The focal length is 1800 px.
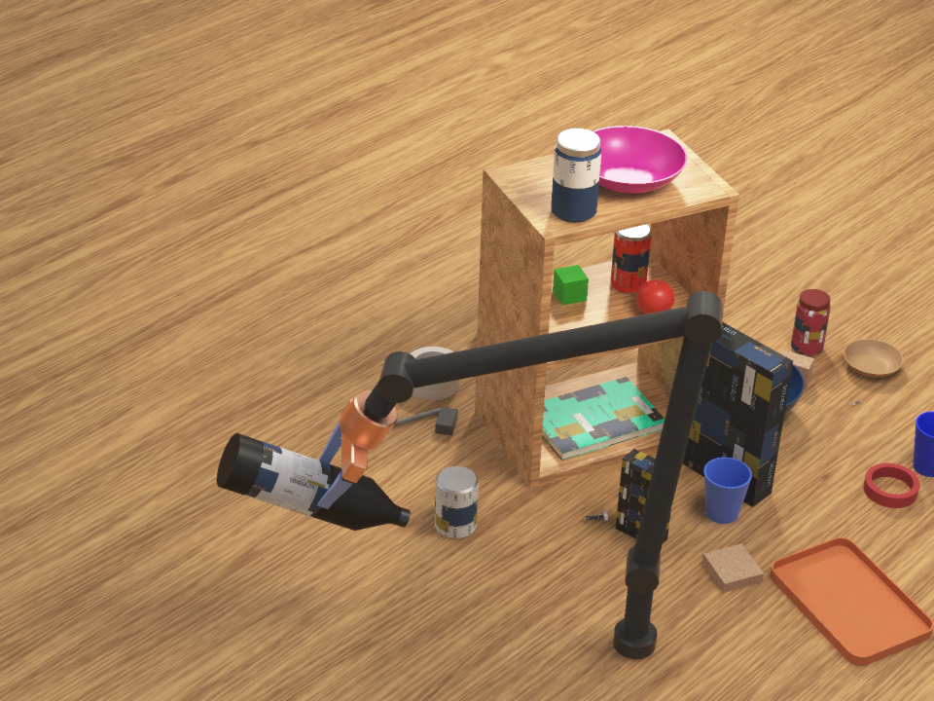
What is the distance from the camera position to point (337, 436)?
9.326 feet

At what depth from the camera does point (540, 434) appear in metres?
3.20

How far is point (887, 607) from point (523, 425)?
70.1 centimetres

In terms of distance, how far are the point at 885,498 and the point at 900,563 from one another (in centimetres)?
14.9

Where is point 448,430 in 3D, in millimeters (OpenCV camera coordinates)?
(-35, 150, 3375)

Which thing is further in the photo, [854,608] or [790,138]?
[790,138]

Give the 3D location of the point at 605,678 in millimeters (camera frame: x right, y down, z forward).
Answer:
(223, 526, 2897)

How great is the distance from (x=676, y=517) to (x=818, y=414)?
42.8 centimetres

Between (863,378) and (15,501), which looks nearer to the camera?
(15,501)

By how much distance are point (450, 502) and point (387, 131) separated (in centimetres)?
143.5

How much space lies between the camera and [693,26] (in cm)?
478.3

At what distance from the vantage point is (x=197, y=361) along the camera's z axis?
3547mm

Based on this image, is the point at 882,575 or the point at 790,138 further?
the point at 790,138

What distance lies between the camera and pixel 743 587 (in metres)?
3.07

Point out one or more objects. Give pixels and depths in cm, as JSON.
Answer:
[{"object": "bowl", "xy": [638, 159], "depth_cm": 314.8}, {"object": "box", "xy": [733, 568], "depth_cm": 307.8}]

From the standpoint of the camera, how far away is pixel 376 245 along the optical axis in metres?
3.90

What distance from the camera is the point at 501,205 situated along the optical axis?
3.08 metres

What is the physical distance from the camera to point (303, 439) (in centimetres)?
336.2
